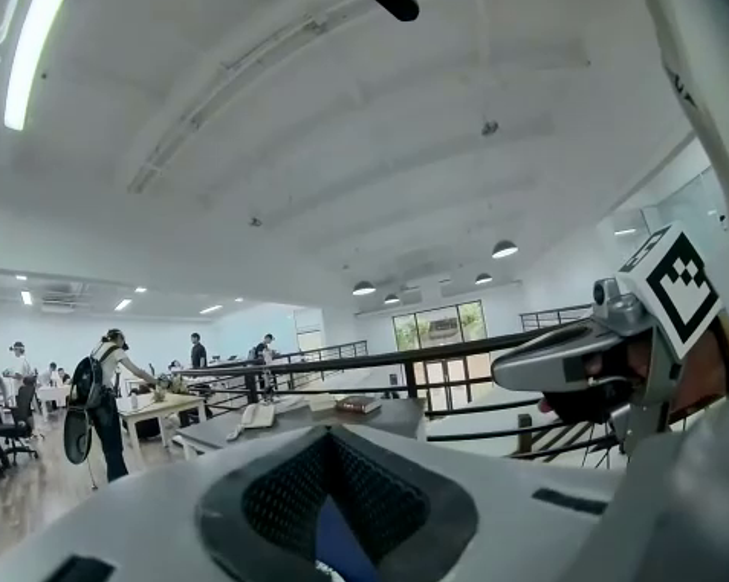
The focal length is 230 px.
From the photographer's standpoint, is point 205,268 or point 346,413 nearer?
point 346,413

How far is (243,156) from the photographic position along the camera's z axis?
257.5 centimetres

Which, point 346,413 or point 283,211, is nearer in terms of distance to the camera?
point 346,413

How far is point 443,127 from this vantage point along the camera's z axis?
2.921m

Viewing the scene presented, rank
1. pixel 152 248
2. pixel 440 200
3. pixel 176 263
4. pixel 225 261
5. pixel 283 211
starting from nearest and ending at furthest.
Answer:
1. pixel 152 248
2. pixel 176 263
3. pixel 225 261
4. pixel 283 211
5. pixel 440 200

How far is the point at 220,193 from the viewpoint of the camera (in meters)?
3.032

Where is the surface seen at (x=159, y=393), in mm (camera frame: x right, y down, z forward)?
(-2043, 1021, 1626)

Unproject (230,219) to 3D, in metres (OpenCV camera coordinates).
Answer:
(-2.387, -1.368, 3.682)

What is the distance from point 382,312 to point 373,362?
493.0cm

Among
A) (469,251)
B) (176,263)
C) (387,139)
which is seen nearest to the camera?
(176,263)

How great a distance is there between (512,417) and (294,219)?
15.603 feet

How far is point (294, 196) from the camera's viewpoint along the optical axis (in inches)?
146.14

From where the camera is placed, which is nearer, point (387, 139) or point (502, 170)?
point (387, 139)

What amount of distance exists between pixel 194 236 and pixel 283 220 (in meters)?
1.763

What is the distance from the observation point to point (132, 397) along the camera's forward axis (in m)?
1.338

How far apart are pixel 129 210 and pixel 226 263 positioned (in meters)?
1.764

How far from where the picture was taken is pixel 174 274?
2.570 meters

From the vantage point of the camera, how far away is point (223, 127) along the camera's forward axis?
6.680 feet

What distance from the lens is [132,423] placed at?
107.5cm

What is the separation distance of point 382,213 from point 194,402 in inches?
179.94

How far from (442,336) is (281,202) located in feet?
17.051

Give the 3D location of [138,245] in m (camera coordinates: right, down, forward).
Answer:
(-2.823, -0.674, 2.085)

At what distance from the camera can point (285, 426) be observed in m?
0.998
